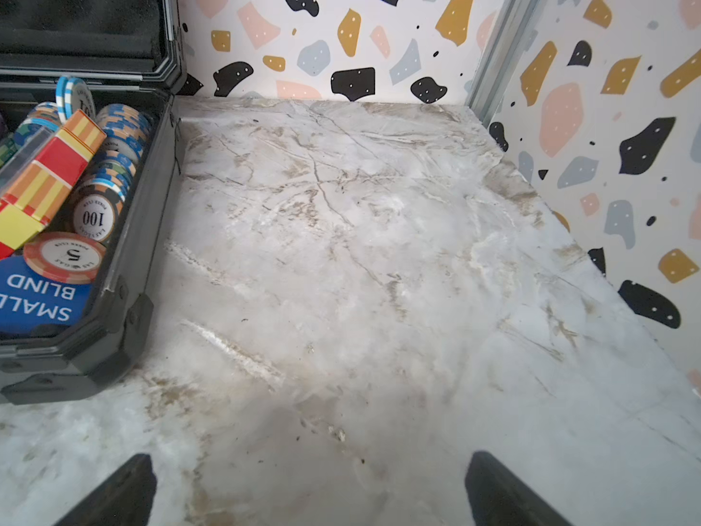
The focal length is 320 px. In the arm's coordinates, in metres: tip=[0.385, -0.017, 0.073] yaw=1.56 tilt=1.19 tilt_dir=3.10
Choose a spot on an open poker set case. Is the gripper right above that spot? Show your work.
Open poker set case: at (92, 349)
Going straight down, the gripper lands at: (303, 508)
Gap right in the image ≈ -0.089 m
Gap up in the image ≈ 0.043 m
Image right, in the arm's axes = (cos(yaw), sin(yaw)) = (cos(1.56), sin(1.56)) = (0.011, 1.000)
Image up, in the arm's axes = (-sin(yaw), cos(yaw)) = (-1.000, 0.011)
Move = gap right × image right + gap up × image up = -0.089 × (0.011, 1.000) + 0.043 × (-1.000, 0.011) = (-0.044, -0.089) m
Goal = tip + move = (0.385, -0.017) + (-0.044, -0.089) = (0.341, -0.106) m
Distance to move = √((-0.044)² + (-0.089)²) = 0.099 m
Lined up (within 0.02 m)? 0.099 ≥ 0.02, so no
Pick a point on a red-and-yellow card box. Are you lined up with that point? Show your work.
Red-and-yellow card box: at (27, 195)
Going straight down, the gripper lands at: (303, 508)
Gap right in the image ≈ -0.140 m
Gap up in the image ≈ 0.108 m
Image right, in the arm's axes = (cos(yaw), sin(yaw)) = (cos(1.56), sin(1.56)) = (0.011, 1.000)
Image up, in the arm's axes = (-sin(yaw), cos(yaw)) = (-1.000, 0.011)
Move = gap right × image right + gap up × image up = -0.140 × (0.011, 1.000) + 0.108 × (-1.000, 0.011) = (-0.110, -0.139) m
Goal = tip + move = (0.385, -0.017) + (-0.110, -0.139) = (0.275, -0.156) m
Distance to move = √((-0.110)² + (-0.139)²) = 0.177 m
Lined up (within 0.02 m)? 0.177 ≥ 0.02, so no
